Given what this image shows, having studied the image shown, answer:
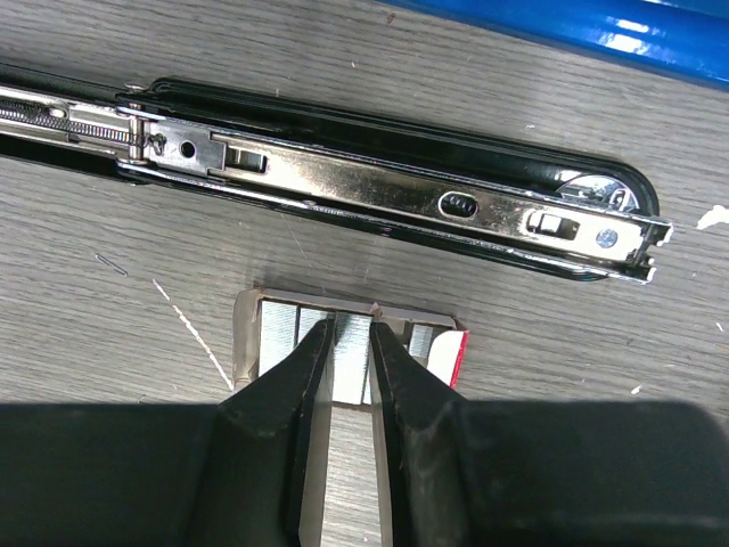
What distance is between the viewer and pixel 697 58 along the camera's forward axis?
111mm

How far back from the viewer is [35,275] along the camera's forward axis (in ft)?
0.538

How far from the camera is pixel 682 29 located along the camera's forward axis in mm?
108

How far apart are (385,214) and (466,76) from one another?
48mm

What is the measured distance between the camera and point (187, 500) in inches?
1.25

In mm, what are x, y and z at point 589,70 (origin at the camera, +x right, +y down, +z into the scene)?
(64, -57, 122)

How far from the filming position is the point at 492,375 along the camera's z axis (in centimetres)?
16.0

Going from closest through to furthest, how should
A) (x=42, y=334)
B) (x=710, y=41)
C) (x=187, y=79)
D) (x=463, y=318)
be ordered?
(x=710, y=41)
(x=187, y=79)
(x=463, y=318)
(x=42, y=334)

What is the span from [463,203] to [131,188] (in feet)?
0.356

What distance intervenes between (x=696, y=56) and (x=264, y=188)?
0.373 ft

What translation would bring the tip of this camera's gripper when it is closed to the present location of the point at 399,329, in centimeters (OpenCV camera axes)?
(1.6, -0.1, 0.1)

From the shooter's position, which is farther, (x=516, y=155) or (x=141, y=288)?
(x=141, y=288)

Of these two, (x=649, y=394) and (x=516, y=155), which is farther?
(x=649, y=394)

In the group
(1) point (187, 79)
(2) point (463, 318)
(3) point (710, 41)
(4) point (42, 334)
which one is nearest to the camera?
(3) point (710, 41)

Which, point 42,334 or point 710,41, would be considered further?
point 42,334

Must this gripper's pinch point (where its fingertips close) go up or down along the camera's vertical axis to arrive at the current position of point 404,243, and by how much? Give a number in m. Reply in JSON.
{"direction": "up", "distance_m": 0.029}

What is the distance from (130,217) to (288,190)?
0.070 meters

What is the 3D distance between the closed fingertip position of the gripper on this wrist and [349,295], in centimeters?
1.3

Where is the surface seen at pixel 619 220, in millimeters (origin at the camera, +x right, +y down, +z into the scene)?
(63, -14, 107)

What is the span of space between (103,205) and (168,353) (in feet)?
0.193

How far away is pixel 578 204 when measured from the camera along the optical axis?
108 millimetres

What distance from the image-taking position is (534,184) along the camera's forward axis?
127 mm

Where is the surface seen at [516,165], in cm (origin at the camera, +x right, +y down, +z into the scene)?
(4.5, -3.2, 12.6)

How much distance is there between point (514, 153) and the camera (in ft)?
0.412

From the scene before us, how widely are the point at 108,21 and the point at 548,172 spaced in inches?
5.30

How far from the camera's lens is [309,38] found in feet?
0.413

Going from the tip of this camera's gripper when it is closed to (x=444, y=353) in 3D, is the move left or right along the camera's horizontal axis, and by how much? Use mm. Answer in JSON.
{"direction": "right", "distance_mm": 31}
